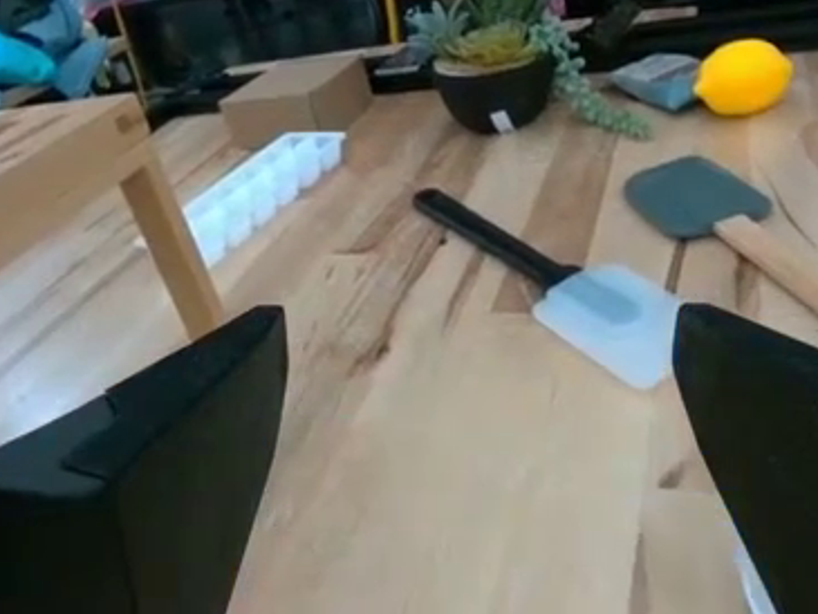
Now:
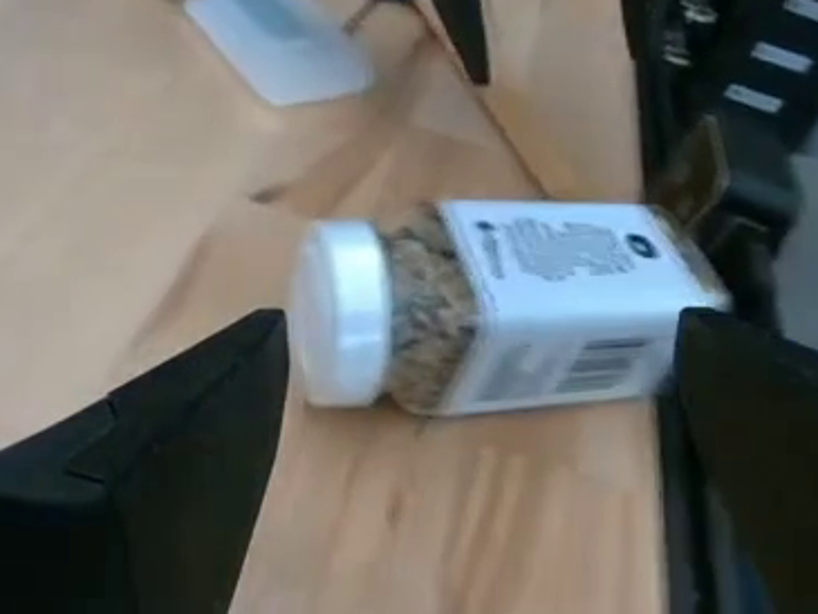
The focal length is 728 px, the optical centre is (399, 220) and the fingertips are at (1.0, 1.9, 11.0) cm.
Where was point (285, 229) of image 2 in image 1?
[699, 508]
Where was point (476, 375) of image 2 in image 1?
out of view
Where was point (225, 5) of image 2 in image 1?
[565, 303]
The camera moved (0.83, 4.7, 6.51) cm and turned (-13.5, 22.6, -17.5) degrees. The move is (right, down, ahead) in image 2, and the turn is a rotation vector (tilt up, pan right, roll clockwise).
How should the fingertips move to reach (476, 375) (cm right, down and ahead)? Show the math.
Same point in image 1: out of view, so can't triangulate
Depth ≈ 17.1 cm
Right of the camera = (x − centre x) × depth / focal length = (476 − 399) × 17.1 / 728 = 1.8 cm
Down from the camera = (y − centre y) × depth / focal length = (375 − 220) × 17.1 / 728 = 3.6 cm
From the fingertips = (right, down, depth) − fingertips = (1.8, 3.6, 17.1) − (1.0, 1.9, 11.0) = (0.8, 1.7, 6.1) cm
Would closing now pinch that exact spot? no
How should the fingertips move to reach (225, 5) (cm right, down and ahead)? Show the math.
Same point in image 1: (565, 303)
Lens distortion: small
Without the rotation = (565, 303) rotated by (13.5, -22.6, 17.5) degrees = (271, 133)
Disparity in y = 133 − 5 = 128 px
Pixels from centre = 133 − 220 = -87 px
Depth = (focal length × move down − pixels from centre × move ahead) / disparity = (728 × 4.7 − (-87) × 6.51) / 128 = (3421.6 − (-566.37)) / 128 = 3987.97 / 128 = 31.2 cm
Right of the camera = (x − centre x) × depth / focal length = (225 − 399) × 31.2 / 728 = -7.5 cm
Down from the camera = (y − centre y) × depth / focal length = (5 − 220) × 31.2 / 728 = -9.2 cm
From the fingertips = (right, down, depth) − fingertips = (-7.5, -9.2, 31.2) − (1.0, 1.9, 11.0) = (-8.5, -11.1, 20.2) cm
Would closing now pinch that exact spot? no
